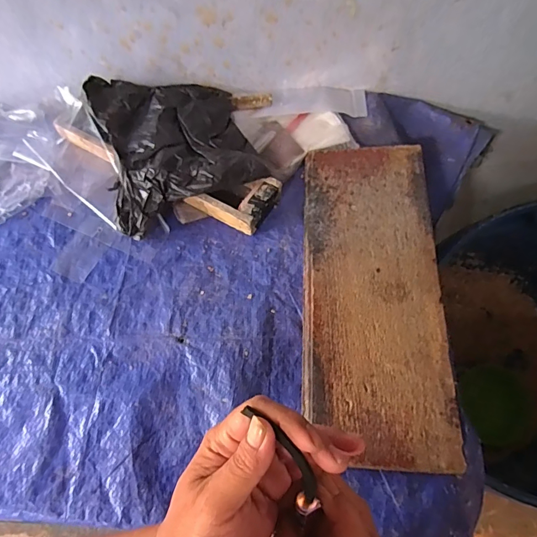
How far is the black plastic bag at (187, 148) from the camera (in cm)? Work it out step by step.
Edges: (93, 76), (162, 215)
Real span ≈ 25.7 cm
Span in the image = sqrt((162 - 93)^2 + (215 - 76)^2) = 155 px
Focal length ≈ 420 px
Distance = focal length * real span / span in the image = 420 * 25.7 / 155 = 69.6 cm
